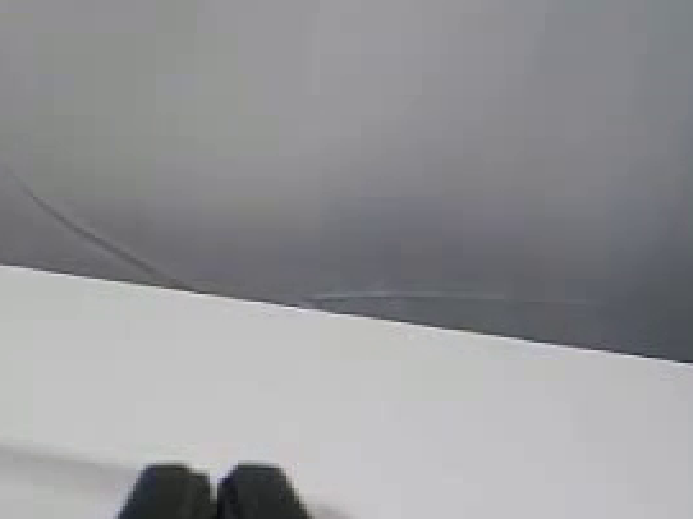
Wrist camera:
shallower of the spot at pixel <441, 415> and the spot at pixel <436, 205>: the spot at pixel <441, 415>
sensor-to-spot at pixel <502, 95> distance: 78 cm
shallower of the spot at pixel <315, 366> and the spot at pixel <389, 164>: the spot at pixel <315, 366>
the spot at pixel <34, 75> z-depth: 77 cm
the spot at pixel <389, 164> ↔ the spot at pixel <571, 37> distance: 13 cm
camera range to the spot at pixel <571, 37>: 77 cm
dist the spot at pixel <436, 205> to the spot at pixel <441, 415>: 20 cm
